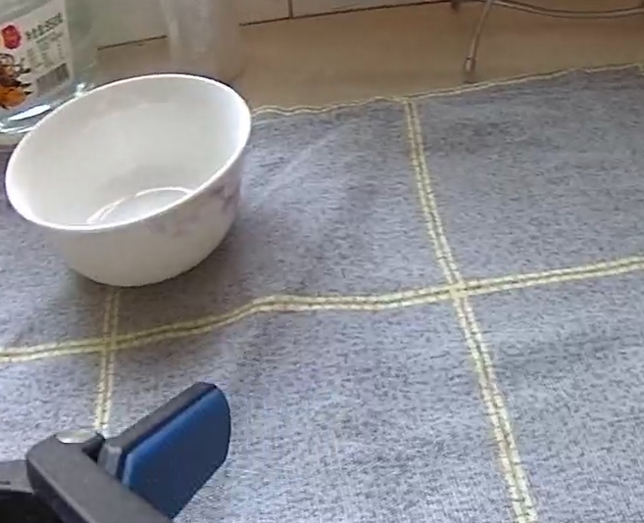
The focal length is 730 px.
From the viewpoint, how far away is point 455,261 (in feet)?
1.025

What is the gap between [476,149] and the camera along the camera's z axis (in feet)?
1.203

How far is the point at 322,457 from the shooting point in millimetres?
250

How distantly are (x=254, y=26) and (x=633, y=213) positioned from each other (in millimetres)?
304

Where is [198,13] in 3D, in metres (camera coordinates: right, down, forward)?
(-0.077, -0.146, 0.417)

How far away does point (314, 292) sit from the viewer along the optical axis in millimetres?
303

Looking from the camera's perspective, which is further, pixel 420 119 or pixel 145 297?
pixel 420 119

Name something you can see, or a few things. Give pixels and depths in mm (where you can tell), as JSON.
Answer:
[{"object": "glass jar", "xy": [5, 21]}, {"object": "grey cloth", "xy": [370, 346], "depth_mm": 283}, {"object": "single white bowl", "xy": [131, 177], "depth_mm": 354}]

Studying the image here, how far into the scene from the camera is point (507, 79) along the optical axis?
0.412 m

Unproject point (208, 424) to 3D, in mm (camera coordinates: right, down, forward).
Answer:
(-22, 30, 135)

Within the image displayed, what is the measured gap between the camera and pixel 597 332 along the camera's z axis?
0.275 metres

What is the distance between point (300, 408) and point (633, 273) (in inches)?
5.98

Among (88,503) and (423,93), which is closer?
(88,503)

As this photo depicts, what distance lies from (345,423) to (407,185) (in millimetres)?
139

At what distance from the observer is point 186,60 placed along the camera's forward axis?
17.27 inches

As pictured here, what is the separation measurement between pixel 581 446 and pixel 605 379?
32mm

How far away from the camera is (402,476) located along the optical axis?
0.242 metres

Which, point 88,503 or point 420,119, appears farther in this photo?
point 420,119
